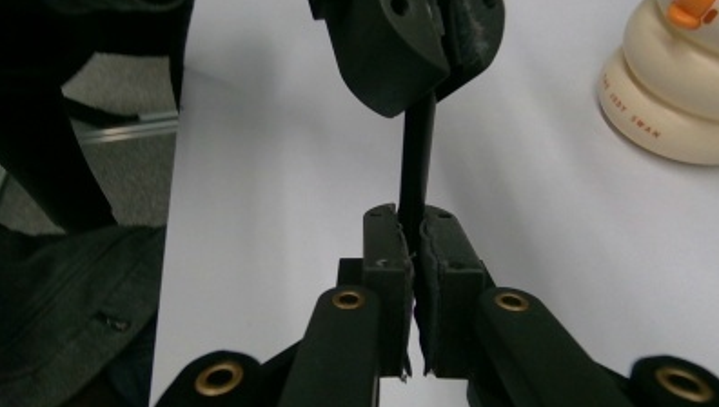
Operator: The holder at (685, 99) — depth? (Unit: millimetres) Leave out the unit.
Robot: 197
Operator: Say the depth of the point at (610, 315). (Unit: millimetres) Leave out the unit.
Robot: 183
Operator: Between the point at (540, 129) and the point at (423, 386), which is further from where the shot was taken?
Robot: point at (540, 129)
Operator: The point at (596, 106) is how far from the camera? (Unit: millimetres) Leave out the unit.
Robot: 258
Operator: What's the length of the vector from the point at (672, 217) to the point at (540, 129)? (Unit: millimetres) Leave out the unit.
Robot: 87
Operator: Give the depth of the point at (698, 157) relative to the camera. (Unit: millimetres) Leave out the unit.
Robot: 216
